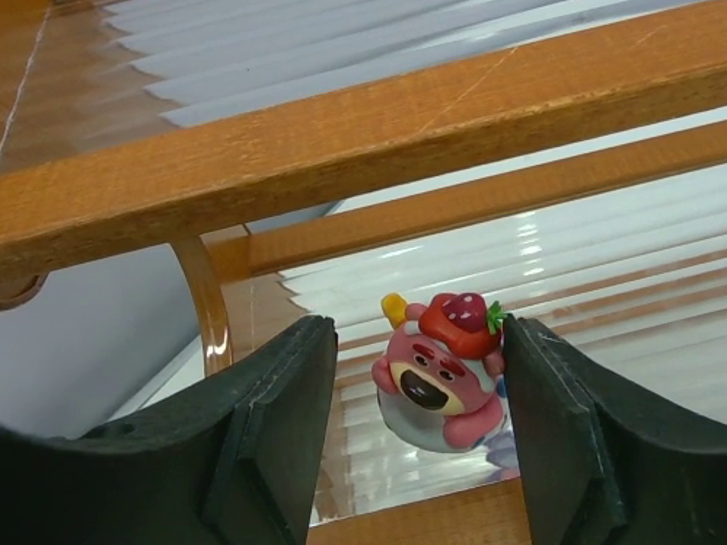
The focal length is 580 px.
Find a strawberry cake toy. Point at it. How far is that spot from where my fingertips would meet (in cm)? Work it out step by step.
Where the fingertips would meet: at (409, 305), depth ≈ 14.9 cm
Strawberry cake toy: at (439, 372), depth ≈ 14.4 cm
Forward = object depth - fingertip depth = 14.4 - 14.9 = -0.5 cm
Right of the fingertips ≈ 0.7 cm
Down from the fingertips ≈ 1.6 cm
Total distance = √(forward² + right² + down²) = √((-0.5)² + 0.7² + 1.6²) = 1.8 cm
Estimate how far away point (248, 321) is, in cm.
22.9
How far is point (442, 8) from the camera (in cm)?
11.9
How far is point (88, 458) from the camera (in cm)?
4.4
